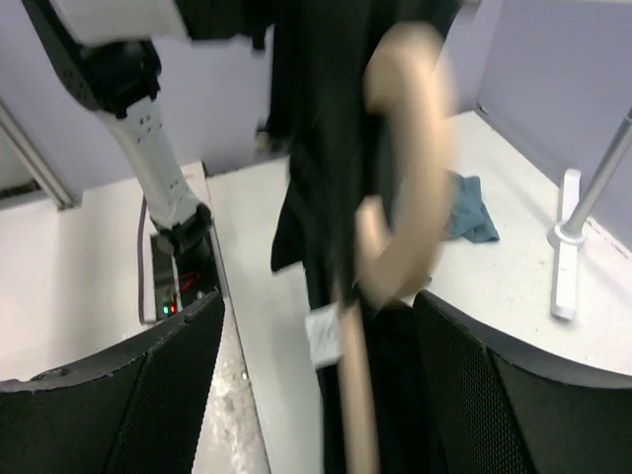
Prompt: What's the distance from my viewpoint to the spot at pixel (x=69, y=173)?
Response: ~830 millimetres

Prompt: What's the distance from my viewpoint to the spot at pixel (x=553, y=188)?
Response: ~808 millimetres

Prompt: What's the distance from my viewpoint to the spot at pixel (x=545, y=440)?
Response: ~62 millimetres

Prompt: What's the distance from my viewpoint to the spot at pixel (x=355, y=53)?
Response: ~134 millimetres

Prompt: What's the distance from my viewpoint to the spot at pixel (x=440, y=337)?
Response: ~117 millimetres

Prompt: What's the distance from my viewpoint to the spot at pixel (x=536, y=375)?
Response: ~70 millimetres

